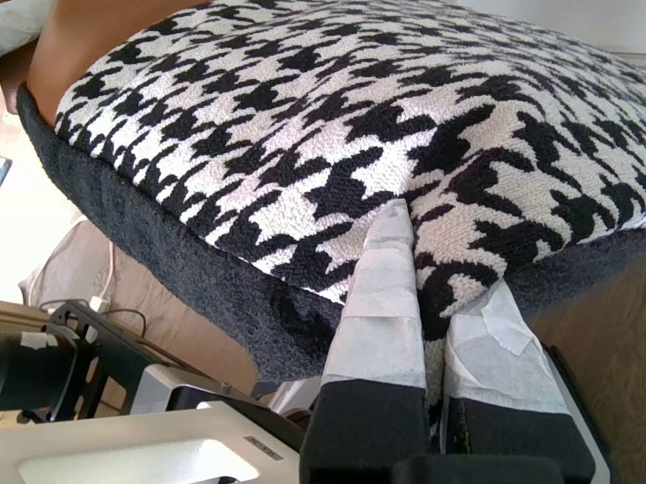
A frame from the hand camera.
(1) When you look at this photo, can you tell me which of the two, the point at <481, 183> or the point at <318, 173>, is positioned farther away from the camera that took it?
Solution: point at <318, 173>
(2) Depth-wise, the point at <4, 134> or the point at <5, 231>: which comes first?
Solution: point at <5, 231>
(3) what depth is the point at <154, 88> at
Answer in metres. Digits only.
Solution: 0.28
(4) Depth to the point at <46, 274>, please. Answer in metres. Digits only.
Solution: 2.15
